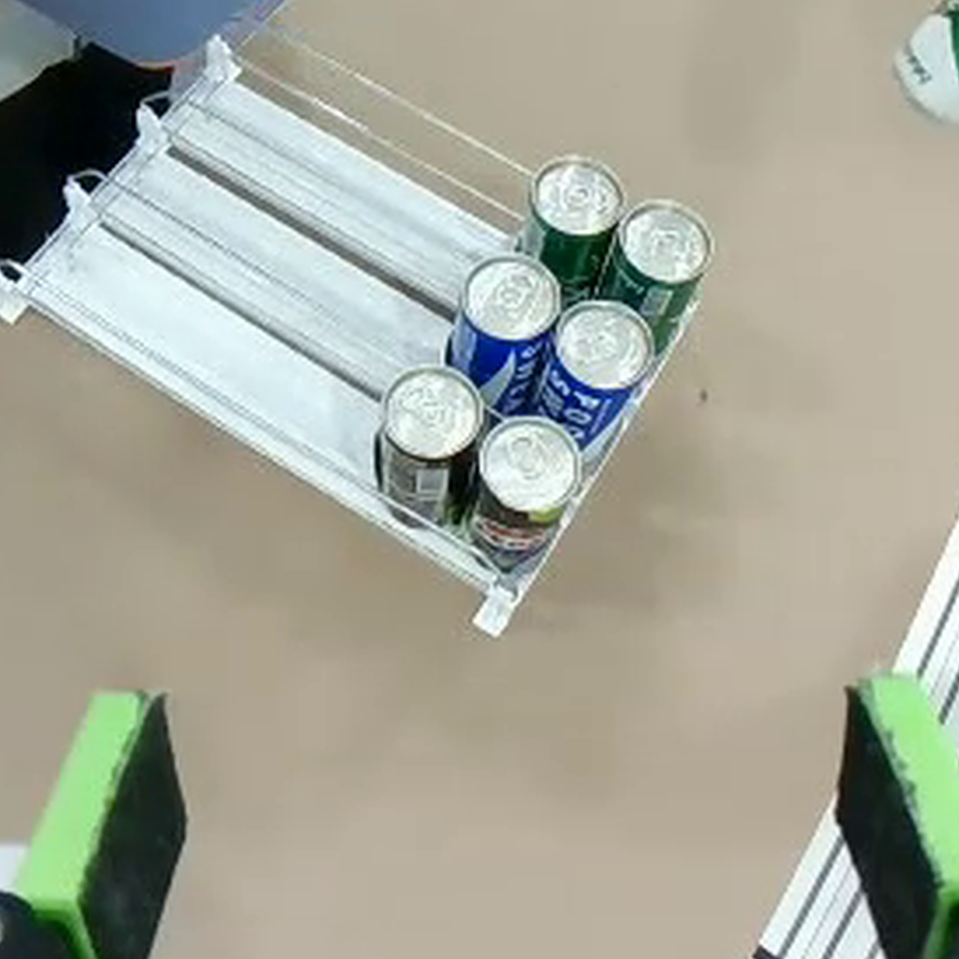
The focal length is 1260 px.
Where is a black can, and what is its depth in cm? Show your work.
Position in the image: (432, 411)
Opposite edges: (376, 438), (476, 452)
Span in the image = √((476 - 376)² + (452 - 438)²) = 101 px
Real span ≈ 5.1 cm
Depth = focal length × real span / span in the image = 1260 × 5.1 / 101 = 63.6 cm
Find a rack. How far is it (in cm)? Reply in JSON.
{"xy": [271, 260], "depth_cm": 79.6}
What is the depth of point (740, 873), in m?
0.658
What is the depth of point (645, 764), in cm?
68.3
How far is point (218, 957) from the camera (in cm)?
60.2
